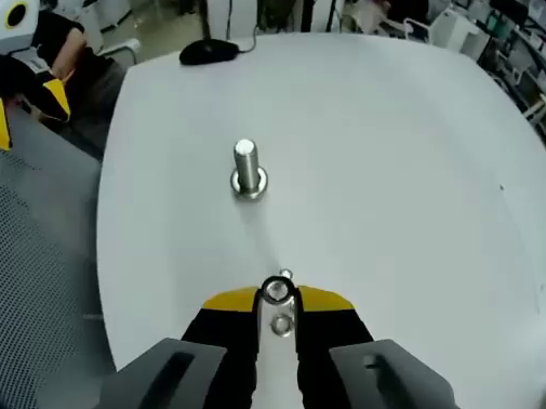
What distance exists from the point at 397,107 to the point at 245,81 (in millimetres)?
248

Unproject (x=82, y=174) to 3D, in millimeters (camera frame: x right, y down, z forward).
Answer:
(-245, -33, 219)

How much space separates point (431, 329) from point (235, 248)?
0.738ft

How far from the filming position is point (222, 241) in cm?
21.1

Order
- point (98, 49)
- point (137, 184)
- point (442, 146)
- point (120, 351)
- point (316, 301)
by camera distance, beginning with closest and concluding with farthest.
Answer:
point (316, 301)
point (120, 351)
point (137, 184)
point (442, 146)
point (98, 49)

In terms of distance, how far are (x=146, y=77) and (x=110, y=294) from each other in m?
0.373

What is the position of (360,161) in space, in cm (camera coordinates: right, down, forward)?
(10.5, -5.0, 25.6)

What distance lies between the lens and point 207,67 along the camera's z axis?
0.339 metres

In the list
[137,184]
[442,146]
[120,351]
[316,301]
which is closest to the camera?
[316,301]

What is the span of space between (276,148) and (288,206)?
0.242ft

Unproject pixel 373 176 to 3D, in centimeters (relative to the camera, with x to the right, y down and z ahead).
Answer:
(11.7, -3.1, 24.8)

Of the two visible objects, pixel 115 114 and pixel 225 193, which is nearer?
pixel 225 193

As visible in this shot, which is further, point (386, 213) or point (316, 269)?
point (386, 213)

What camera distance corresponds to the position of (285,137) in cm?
26.7

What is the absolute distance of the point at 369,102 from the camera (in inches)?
12.15

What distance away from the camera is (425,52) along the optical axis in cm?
45.2

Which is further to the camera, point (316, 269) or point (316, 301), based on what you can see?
point (316, 269)

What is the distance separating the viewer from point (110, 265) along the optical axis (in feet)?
0.629

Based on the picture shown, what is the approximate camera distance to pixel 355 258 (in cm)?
20.7

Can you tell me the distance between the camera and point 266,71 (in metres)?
0.332

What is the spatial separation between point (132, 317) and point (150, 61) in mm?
467

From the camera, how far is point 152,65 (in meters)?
0.352

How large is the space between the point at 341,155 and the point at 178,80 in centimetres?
29.0
